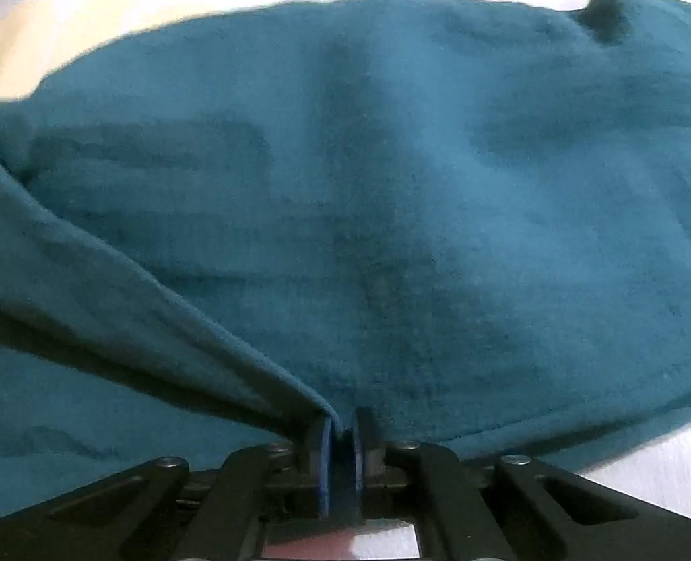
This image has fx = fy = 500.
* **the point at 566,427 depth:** 13.6 cm
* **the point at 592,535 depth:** 6.2 cm
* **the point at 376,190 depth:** 15.2 cm
